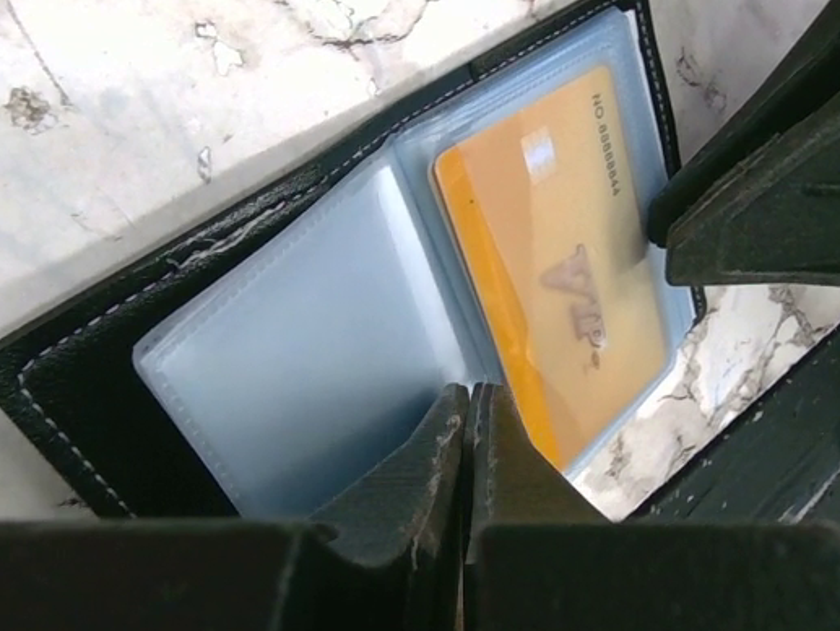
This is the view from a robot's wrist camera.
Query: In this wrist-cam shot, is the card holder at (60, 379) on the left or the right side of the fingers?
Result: left
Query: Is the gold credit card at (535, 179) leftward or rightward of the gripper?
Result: right
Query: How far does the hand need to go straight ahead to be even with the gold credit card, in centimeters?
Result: 4.1 centimeters
